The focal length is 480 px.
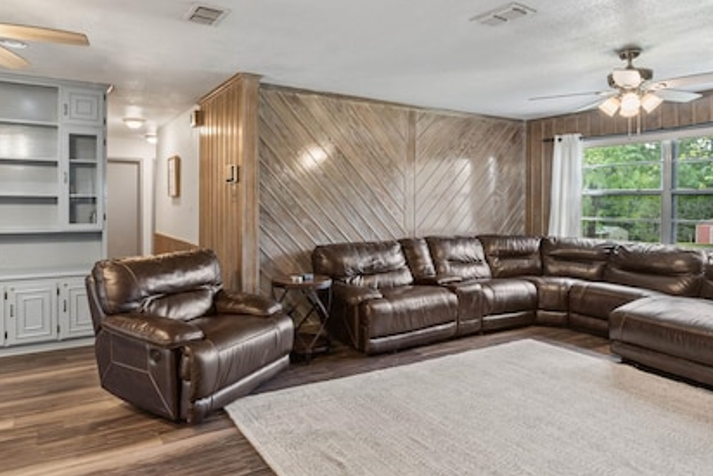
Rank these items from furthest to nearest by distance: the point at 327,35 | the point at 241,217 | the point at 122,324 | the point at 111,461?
the point at 241,217
the point at 327,35
the point at 122,324
the point at 111,461

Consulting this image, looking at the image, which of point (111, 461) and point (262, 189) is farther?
point (262, 189)

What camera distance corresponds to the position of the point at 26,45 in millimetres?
3510

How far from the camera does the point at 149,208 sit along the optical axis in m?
8.18

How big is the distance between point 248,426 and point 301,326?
87.4 inches

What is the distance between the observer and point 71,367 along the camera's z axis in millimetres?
3847

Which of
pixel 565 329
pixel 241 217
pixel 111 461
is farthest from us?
pixel 565 329

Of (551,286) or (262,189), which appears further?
(551,286)

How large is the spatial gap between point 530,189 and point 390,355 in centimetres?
405

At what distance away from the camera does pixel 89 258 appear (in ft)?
16.4

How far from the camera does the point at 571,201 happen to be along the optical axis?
6.87 meters

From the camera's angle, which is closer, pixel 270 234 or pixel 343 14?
pixel 343 14

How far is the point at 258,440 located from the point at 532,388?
6.87 ft

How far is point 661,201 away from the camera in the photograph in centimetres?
625

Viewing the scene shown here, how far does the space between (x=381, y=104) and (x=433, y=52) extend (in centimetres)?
182

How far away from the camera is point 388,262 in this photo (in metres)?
5.41

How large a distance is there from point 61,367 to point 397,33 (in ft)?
12.5

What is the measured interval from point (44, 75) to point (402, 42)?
11.0ft

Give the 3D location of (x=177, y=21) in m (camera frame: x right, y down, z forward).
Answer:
(-1.20, -1.43, 3.15)

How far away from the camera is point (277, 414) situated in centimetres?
306

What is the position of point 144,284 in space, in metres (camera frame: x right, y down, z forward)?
(-1.59, 0.35, 3.44)

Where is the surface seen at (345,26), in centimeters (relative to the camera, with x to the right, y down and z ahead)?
(-10, -145, 340)

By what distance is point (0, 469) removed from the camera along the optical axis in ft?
7.47
